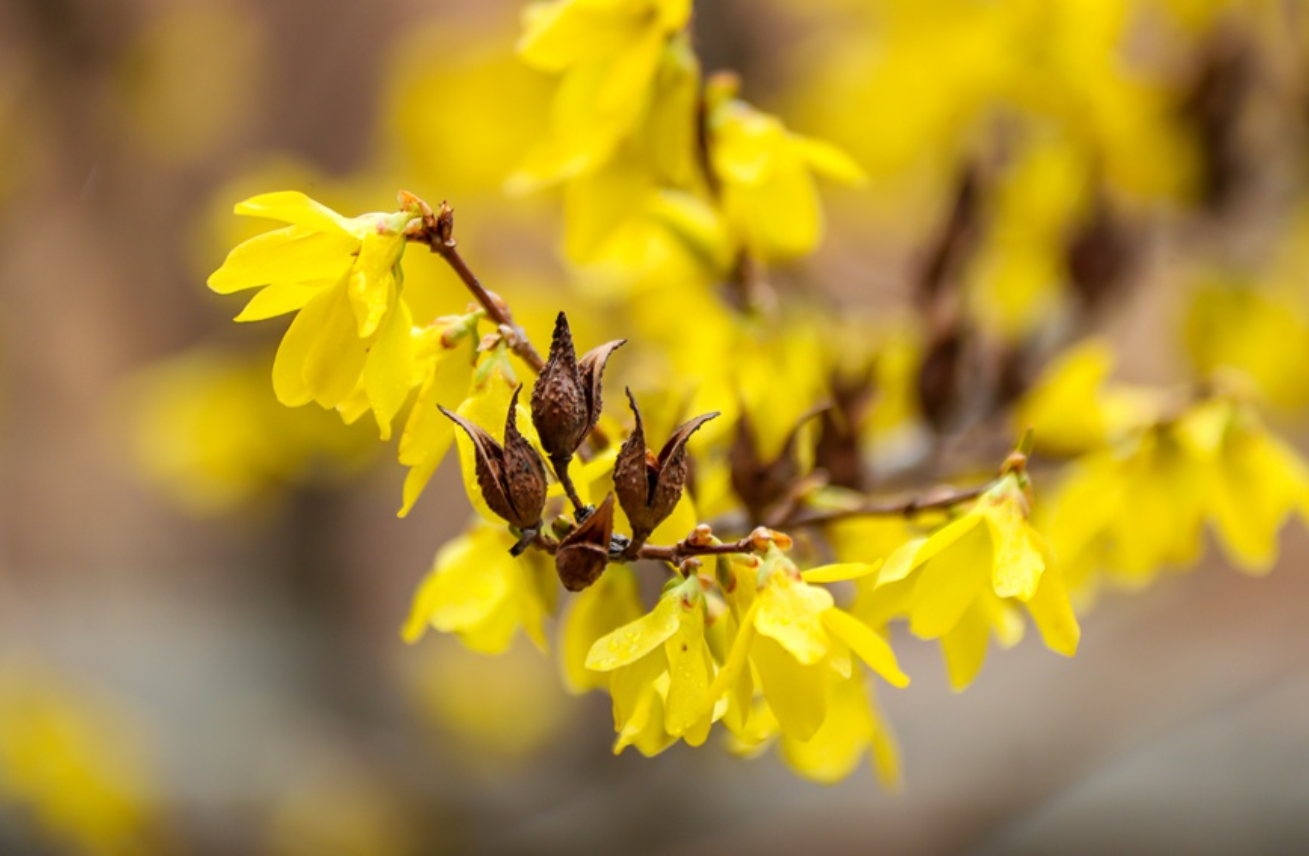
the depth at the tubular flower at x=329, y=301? Approximately 180 mm.
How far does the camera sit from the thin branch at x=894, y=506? Approximately 211 mm.
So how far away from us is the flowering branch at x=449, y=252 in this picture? Approximately 182 mm.
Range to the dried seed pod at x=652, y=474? Approximately 179 mm.
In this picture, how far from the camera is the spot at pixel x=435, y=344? Approximately 184 mm.
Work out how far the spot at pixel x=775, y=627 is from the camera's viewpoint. Approximately 174 mm.
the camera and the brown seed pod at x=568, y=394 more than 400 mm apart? No.
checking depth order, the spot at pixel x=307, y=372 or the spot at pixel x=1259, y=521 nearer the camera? The spot at pixel x=307, y=372.
